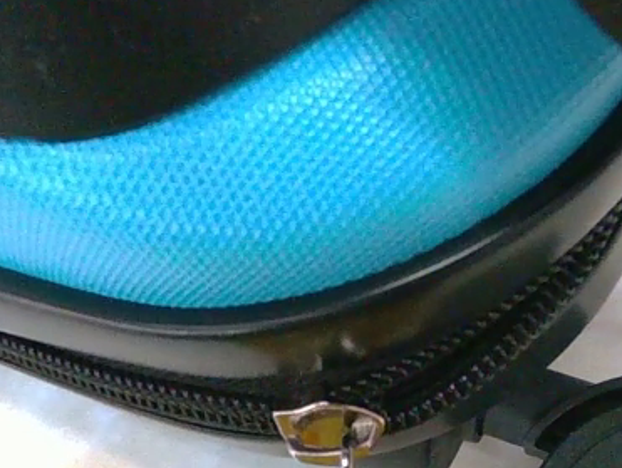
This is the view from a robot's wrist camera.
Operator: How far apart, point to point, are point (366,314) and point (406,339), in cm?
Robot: 0.8 cm
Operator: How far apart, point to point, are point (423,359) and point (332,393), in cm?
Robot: 1.3 cm
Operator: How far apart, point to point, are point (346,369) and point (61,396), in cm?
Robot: 15.9 cm
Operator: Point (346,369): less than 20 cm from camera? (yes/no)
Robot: Yes
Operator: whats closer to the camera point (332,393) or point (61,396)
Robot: Point (332,393)
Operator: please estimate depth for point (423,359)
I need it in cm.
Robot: 8.5 cm
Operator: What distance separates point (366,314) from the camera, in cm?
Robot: 7.5 cm
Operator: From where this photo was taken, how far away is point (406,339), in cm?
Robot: 8.0 cm
